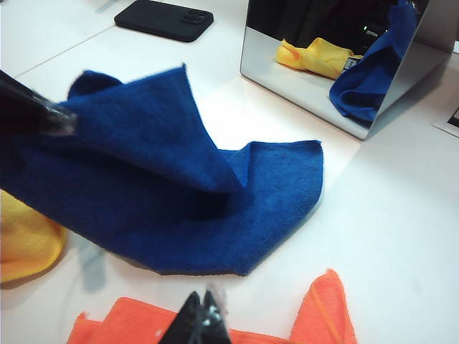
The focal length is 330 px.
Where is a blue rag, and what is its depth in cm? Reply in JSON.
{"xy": [222, 200], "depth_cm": 31.8}
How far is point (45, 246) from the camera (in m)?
0.300
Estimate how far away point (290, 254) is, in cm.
29.4
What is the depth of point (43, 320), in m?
0.276
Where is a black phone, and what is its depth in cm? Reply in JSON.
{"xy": [168, 21], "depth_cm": 54.4}
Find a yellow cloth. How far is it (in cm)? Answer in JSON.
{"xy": [323, 57], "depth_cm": 36.8}
